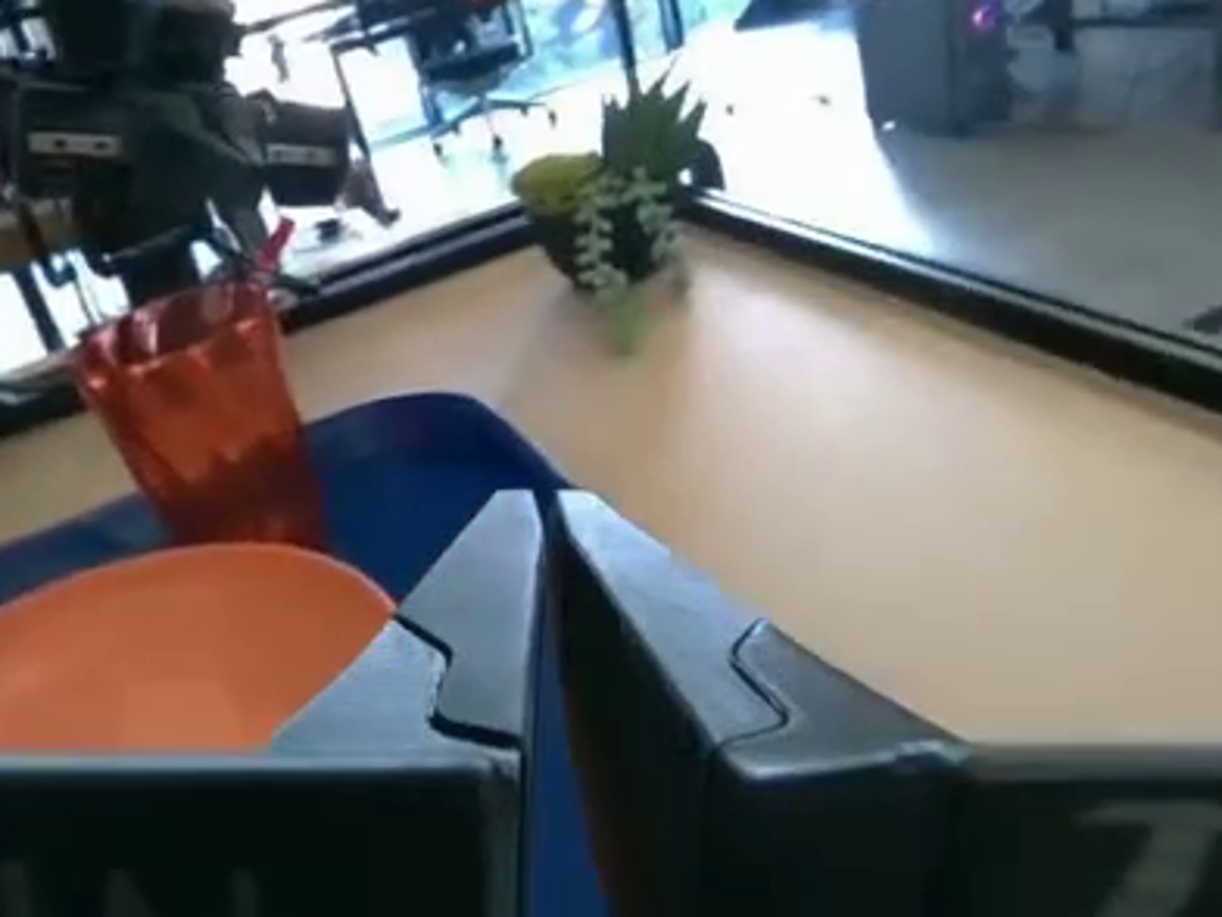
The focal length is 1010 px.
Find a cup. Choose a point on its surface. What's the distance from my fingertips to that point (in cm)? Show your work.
Where the fingertips would meet: pixel (567, 553), depth ≈ 10.9 cm
Cup: pixel (182, 382), depth ≈ 43.4 cm
Forward = object depth − fingertip depth = 43.4 − 10.9 = 32.5 cm
Right of the fingertips ≈ -13.4 cm
Down from the fingertips ≈ -1.8 cm
Straight-line distance = √(forward² + right² + down²) = √(32.5² + (-13.4)² + (-1.8)²) = 35.2 cm
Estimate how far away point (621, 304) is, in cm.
59.4
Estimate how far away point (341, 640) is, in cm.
34.3
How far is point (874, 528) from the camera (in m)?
0.374
